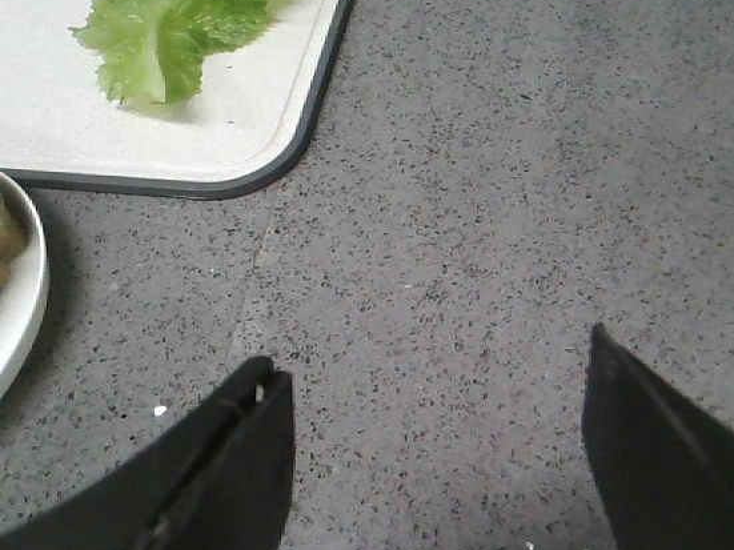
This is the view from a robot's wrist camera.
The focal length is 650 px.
1. For someone standing in front of the camera and facing it, is the plate at x=24, y=289 to their left or right?
right
2. To get farther from the lettuce at x=196, y=5, which way should the gripper slide sideways in the camera's view, right or left?
right
